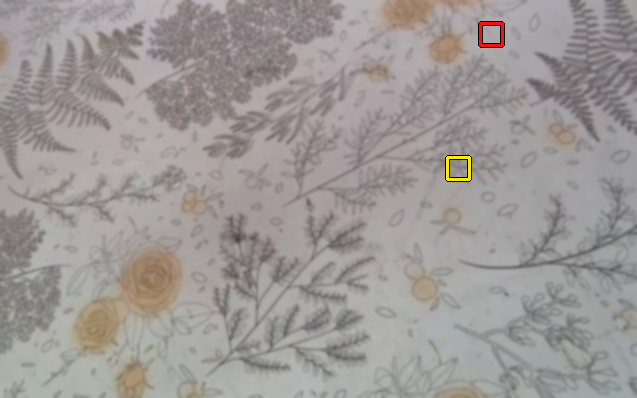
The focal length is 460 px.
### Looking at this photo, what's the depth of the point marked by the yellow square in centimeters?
Looks like 29.8 centimeters.

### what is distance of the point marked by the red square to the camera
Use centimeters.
32.9 centimeters.

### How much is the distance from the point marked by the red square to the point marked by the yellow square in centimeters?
About 9.3 centimeters.

